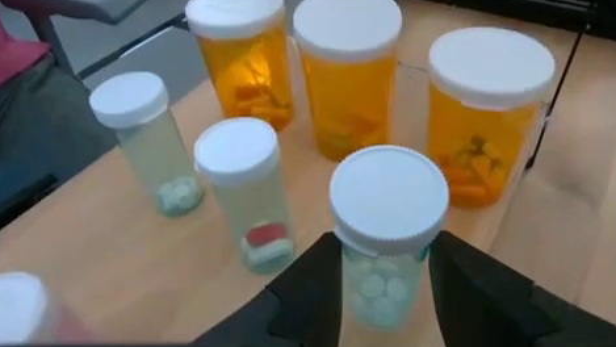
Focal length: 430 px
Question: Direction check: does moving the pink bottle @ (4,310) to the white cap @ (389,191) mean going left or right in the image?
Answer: right

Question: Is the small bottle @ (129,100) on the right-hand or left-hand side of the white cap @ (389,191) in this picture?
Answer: left

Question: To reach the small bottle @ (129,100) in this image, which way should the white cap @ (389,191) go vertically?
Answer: up

